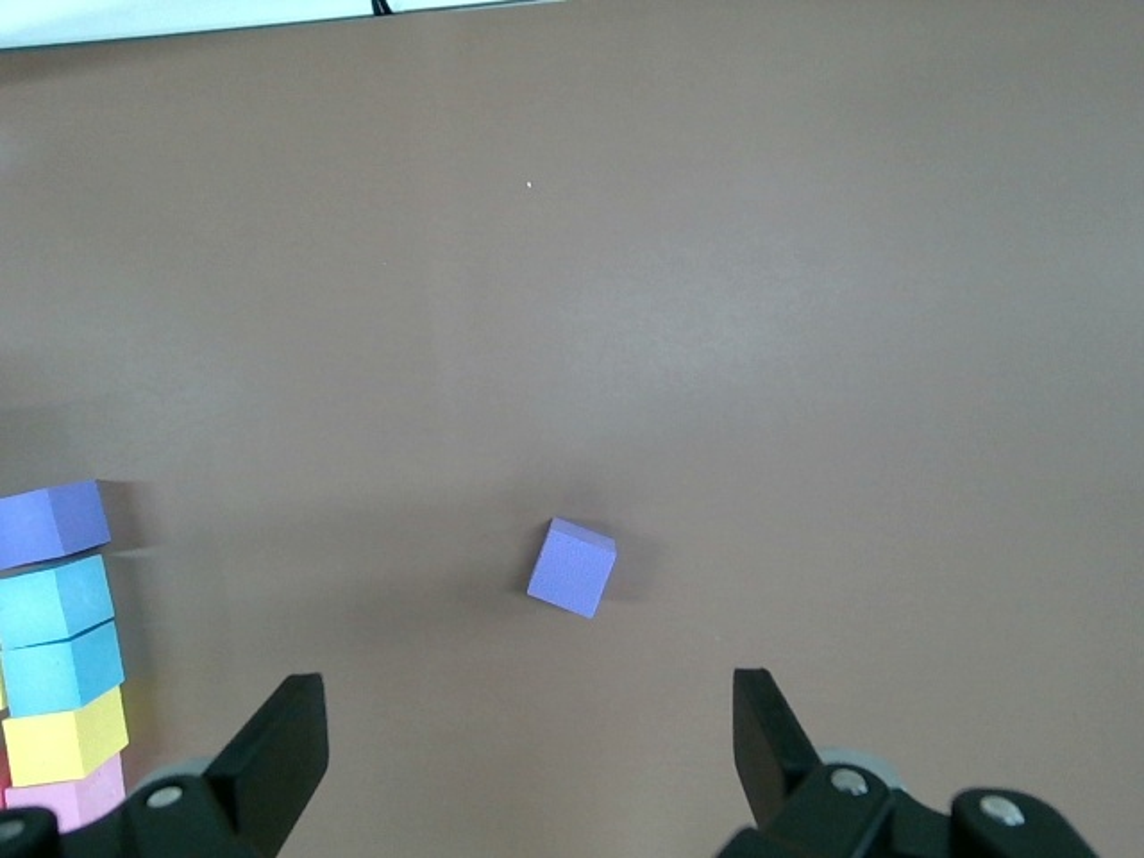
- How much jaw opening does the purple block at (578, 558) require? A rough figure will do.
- Approx. 6 cm
